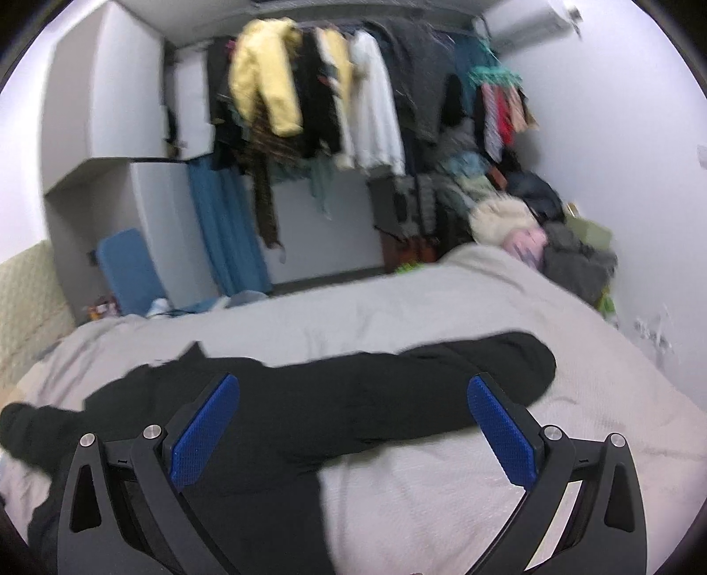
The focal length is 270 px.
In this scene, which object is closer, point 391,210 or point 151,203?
point 151,203

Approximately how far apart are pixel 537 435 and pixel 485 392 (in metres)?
0.032

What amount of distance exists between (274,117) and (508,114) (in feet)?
4.035

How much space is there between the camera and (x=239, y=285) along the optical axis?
6.886 ft

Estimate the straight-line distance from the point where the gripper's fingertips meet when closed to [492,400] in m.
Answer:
0.068

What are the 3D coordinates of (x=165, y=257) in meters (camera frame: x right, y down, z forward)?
(-1.093, -0.231, 1.331)

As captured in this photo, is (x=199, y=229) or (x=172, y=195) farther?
(x=199, y=229)

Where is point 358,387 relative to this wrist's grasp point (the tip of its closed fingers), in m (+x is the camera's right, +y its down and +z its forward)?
(0.009, 0.087, 0.224)

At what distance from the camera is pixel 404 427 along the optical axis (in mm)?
312

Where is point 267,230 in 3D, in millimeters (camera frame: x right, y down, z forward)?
(-421, -332, 1309)

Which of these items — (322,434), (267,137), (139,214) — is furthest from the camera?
(139,214)

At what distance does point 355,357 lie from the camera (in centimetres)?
40.8

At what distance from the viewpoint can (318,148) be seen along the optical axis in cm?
119.4

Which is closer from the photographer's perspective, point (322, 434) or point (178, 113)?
point (322, 434)

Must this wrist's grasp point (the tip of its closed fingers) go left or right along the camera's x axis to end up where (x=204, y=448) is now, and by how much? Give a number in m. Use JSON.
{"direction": "left", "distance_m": 0.051}

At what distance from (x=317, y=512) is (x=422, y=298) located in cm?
55.0

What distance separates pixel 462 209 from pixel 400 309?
1245 mm

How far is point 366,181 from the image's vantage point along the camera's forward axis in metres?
2.077

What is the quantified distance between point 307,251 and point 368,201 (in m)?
0.665

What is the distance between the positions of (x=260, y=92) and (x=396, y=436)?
1.232 metres

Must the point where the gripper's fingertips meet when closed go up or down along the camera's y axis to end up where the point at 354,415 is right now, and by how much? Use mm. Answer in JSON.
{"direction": "down", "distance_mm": 115}

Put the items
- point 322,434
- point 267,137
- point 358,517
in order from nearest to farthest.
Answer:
point 358,517 → point 322,434 → point 267,137

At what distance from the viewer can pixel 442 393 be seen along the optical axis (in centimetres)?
32.7

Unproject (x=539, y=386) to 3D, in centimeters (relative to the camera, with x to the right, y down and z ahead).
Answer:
(30.3, 14.4, 34.0)

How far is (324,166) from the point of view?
148.1 cm

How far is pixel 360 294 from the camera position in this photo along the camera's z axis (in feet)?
2.458

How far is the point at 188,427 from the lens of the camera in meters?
0.068
